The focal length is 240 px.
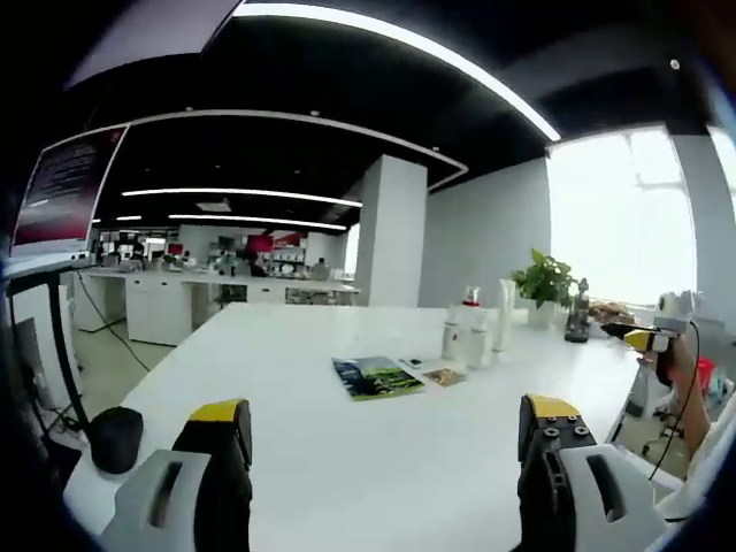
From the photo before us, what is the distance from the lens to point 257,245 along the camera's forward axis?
444.1 cm

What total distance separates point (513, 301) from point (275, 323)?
2.196 ft

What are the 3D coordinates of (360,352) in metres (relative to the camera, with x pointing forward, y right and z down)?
(0.530, -0.043, 0.138)

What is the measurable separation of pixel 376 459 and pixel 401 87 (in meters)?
2.668

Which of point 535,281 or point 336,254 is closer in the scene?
point 535,281

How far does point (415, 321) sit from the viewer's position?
0.973 m

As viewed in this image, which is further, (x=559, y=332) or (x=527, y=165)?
(x=527, y=165)

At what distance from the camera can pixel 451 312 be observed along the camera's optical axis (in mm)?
525

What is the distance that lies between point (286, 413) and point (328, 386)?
0.318 feet

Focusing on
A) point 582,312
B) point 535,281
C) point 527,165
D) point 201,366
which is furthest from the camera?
point 527,165

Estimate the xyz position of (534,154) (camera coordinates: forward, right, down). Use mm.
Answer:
(2165, 1857, -1634)

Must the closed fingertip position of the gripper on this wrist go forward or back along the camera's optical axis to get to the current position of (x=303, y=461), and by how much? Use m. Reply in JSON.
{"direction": "forward", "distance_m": 0.055}

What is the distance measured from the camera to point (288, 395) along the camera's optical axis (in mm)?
303

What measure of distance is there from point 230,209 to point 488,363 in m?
5.933

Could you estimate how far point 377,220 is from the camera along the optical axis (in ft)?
9.682

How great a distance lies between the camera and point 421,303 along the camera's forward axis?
4253 mm

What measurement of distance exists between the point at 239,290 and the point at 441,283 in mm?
2910

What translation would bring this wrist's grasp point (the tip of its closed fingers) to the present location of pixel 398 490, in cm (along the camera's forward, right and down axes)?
(3.0, 1.8, 11.9)

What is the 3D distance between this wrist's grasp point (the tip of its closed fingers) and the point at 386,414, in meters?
0.196

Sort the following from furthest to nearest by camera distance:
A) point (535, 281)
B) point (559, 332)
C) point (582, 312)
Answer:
1. point (535, 281)
2. point (559, 332)
3. point (582, 312)

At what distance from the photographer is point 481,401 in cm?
32.1

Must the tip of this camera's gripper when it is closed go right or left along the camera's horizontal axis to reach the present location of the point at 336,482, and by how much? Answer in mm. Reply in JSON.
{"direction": "left", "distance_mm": 35}

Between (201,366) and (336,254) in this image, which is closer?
(201,366)

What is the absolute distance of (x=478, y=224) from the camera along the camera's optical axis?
3110 millimetres

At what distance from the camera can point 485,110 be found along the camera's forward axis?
187.7 centimetres

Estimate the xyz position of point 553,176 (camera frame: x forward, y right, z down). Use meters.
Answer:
(2.000, 1.950, -1.277)

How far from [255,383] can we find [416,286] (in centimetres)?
300.3
